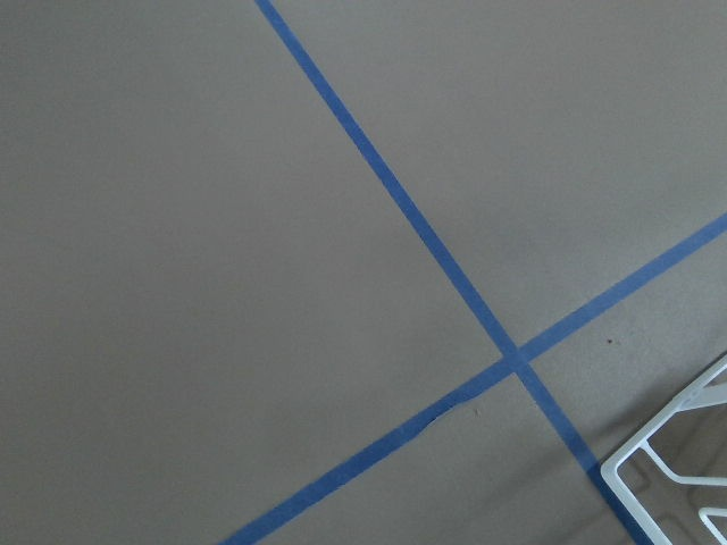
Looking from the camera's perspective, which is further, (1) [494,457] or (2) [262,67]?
(2) [262,67]

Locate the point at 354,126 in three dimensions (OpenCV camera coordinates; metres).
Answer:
(-0.007, -0.096, 0.350)

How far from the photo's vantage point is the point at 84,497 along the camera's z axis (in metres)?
0.26

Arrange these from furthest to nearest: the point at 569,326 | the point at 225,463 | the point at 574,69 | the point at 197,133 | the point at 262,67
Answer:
the point at 574,69
the point at 262,67
the point at 197,133
the point at 569,326
the point at 225,463

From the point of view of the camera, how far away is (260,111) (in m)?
0.35

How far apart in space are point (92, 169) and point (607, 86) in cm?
35.8

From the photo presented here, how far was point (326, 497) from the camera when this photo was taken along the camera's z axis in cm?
26.7

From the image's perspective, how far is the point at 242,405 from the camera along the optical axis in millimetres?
279

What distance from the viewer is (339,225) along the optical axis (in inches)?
12.70

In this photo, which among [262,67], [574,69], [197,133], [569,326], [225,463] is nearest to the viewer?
[225,463]

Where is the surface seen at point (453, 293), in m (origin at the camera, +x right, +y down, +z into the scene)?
(0.053, 0.014, 0.315)

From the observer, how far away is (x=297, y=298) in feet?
0.99

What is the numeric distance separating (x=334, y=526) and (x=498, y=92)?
0.980 ft

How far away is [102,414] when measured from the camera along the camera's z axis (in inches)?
10.61

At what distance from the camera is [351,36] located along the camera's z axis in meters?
0.38

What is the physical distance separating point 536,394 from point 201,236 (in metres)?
0.21

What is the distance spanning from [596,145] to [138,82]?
1.028 ft

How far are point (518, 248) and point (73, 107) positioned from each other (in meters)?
0.29

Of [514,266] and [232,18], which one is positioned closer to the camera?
[514,266]

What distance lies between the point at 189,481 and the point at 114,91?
246 mm

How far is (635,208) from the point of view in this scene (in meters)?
0.35

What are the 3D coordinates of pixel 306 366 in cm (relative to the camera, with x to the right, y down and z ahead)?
(-3.2, 5.3, 29.0)

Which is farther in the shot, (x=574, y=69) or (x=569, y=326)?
(x=574, y=69)
